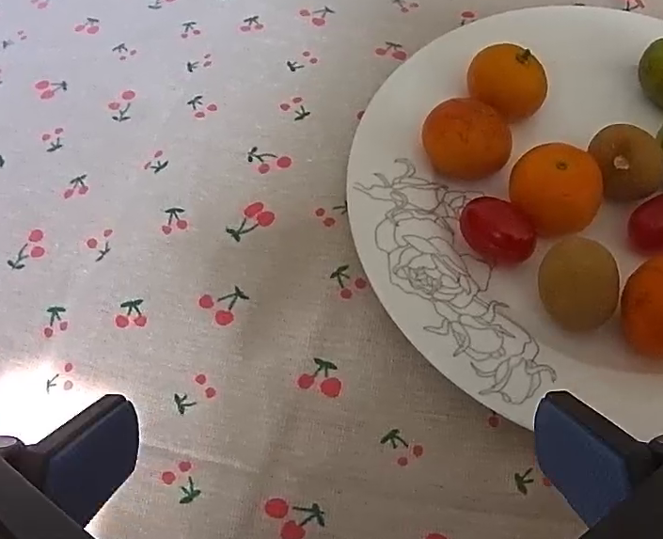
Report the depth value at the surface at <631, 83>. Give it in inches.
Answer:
Roughly 10.8 inches.
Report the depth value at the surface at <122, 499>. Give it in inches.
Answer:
Roughly 7.9 inches.
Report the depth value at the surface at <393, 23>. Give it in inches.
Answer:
Roughly 12.3 inches.
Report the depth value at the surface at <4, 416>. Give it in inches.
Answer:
Roughly 8.5 inches.
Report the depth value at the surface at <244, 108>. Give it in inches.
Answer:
Roughly 11.3 inches.
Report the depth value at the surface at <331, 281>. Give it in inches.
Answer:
Roughly 9.4 inches.
